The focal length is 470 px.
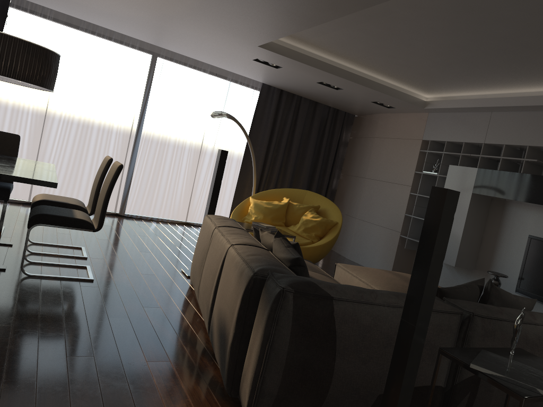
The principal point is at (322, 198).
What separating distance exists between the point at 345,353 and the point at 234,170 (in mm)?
6038

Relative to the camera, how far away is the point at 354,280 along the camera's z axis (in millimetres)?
4427

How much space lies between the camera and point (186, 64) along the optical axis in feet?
23.6

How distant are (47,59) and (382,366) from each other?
336 centimetres

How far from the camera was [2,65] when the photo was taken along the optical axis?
3.36 m

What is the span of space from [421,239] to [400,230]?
196 inches

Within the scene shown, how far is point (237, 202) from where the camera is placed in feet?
25.1

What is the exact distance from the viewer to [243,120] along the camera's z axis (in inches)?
309

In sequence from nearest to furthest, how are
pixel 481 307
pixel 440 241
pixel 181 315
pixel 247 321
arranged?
pixel 440 241 → pixel 247 321 → pixel 481 307 → pixel 181 315

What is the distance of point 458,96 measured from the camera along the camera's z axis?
6.21 meters

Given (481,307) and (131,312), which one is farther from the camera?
(131,312)

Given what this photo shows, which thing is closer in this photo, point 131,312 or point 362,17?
point 131,312

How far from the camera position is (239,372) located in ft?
7.79

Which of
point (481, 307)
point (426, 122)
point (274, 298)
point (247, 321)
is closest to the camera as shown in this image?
point (274, 298)

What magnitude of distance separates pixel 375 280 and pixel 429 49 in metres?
2.32

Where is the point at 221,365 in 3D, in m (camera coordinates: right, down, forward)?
(-0.54, 0.90, 2.50)

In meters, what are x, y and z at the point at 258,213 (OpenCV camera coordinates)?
(-0.86, 0.19, 6.27)

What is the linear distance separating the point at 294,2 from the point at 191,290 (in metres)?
2.56

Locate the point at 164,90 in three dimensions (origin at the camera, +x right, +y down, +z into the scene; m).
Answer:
(-2.40, -1.64, 7.08)

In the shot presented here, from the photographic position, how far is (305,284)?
219cm

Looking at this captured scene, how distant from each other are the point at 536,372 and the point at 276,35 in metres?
3.79

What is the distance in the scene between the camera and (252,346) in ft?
7.31

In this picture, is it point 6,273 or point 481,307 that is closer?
point 481,307
